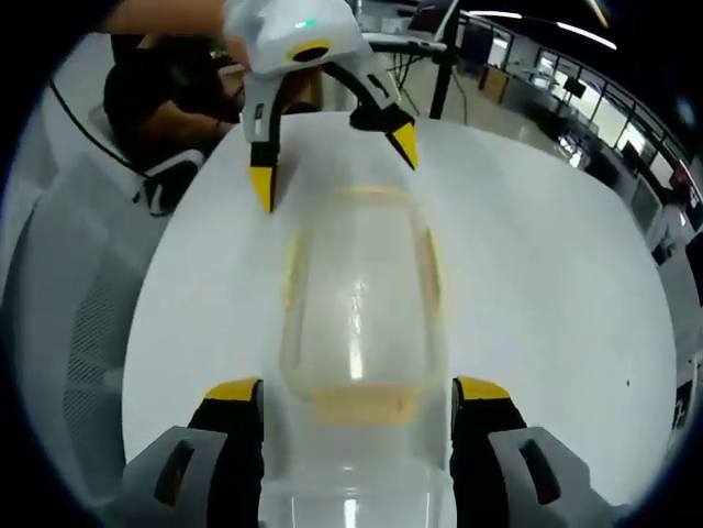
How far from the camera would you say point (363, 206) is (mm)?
218 millimetres
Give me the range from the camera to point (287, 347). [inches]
5.9 inches
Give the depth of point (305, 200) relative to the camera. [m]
0.221 metres
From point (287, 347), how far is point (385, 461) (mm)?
104 millimetres
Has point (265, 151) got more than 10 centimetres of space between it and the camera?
yes
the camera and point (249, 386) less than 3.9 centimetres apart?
no
